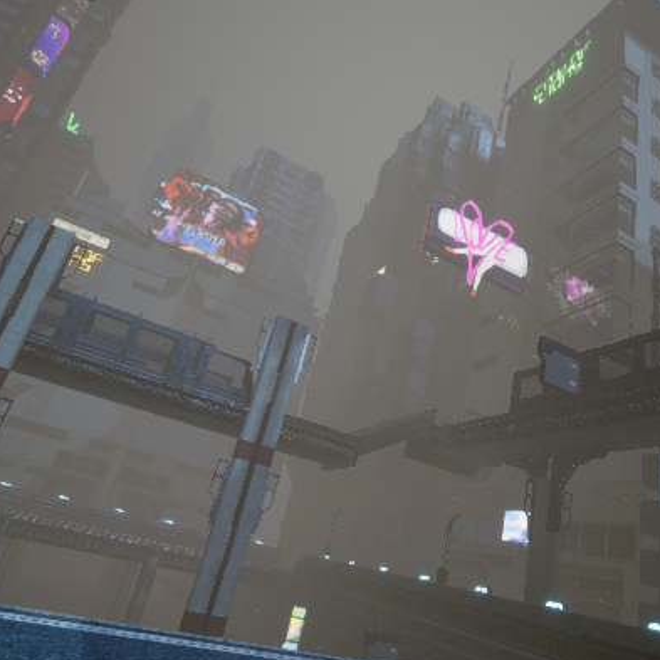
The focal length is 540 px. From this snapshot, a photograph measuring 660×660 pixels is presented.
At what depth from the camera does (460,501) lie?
65.7m

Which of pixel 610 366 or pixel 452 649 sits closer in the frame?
pixel 452 649

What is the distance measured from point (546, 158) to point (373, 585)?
5471cm

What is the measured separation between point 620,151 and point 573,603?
146 feet

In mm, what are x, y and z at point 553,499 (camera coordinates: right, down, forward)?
(13402, 10166, 30739)

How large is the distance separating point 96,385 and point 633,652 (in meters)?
29.2

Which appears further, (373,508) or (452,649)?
(373,508)

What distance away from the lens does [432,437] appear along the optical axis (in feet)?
128

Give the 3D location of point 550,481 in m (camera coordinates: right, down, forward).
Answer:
(13.45, 9.23, 31.36)

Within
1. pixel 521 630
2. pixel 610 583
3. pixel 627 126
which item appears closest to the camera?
pixel 521 630

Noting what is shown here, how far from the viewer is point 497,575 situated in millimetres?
47843

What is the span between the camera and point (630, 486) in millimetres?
39347

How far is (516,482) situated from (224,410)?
104 ft

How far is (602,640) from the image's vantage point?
21533mm

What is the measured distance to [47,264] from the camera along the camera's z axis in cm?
2967

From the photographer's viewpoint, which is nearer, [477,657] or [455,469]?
[477,657]

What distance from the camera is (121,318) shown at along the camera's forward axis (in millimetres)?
31563

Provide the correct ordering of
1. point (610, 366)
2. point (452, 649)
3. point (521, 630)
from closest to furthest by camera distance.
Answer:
point (521, 630)
point (452, 649)
point (610, 366)

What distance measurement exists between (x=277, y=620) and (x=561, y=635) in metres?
36.0

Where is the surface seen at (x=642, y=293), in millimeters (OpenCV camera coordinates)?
(30039, -3447, 49306)

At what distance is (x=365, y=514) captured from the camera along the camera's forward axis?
75.4 m

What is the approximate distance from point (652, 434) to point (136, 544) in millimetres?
44904

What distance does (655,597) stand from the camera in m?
35.9
